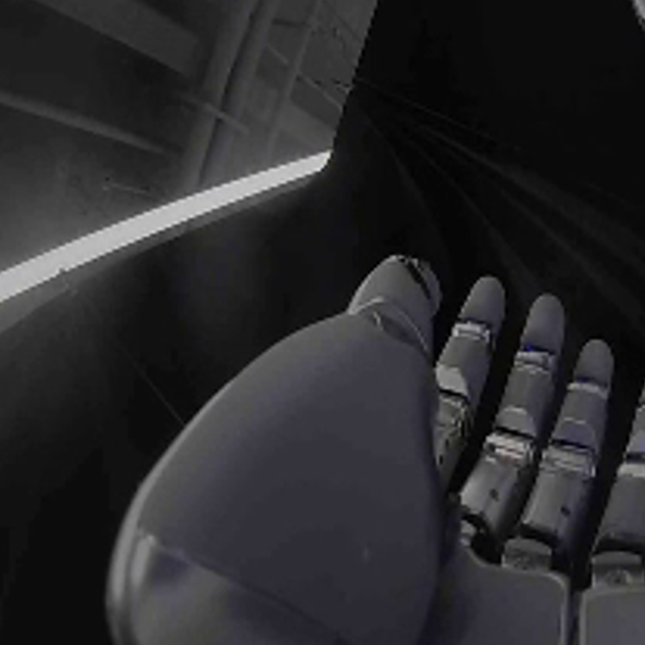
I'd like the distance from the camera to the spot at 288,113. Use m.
2.88
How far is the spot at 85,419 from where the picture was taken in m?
0.69
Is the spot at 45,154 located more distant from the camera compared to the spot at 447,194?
Yes
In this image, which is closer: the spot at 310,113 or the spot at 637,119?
spot at 637,119
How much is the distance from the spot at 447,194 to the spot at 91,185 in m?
1.92
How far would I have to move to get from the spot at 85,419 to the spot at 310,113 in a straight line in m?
2.73
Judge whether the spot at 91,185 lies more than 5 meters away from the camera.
No
